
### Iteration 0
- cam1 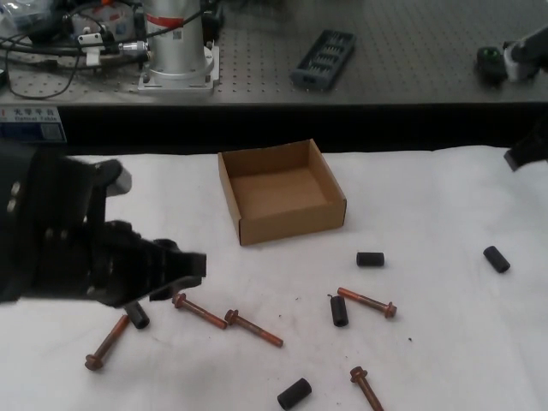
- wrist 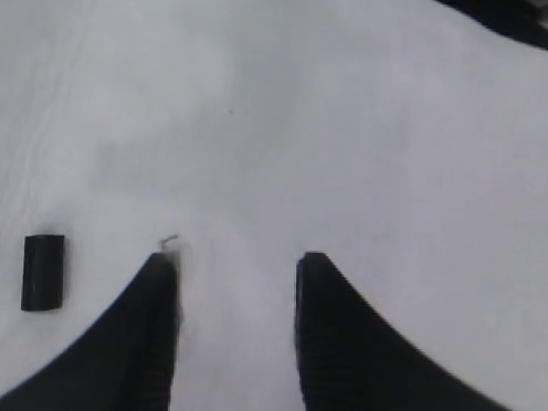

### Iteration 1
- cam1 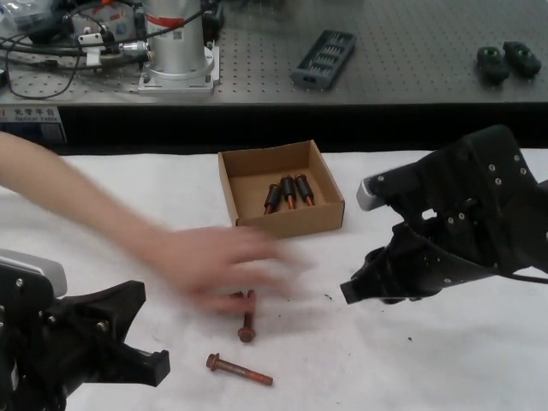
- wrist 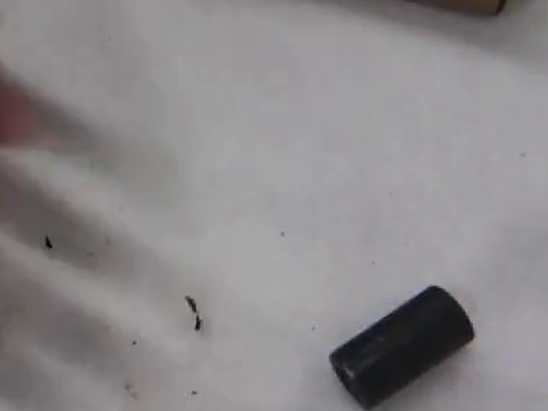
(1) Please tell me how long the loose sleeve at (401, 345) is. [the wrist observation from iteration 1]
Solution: ~3.5 centimetres
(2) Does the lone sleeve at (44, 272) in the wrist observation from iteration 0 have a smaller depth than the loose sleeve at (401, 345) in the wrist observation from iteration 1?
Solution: no
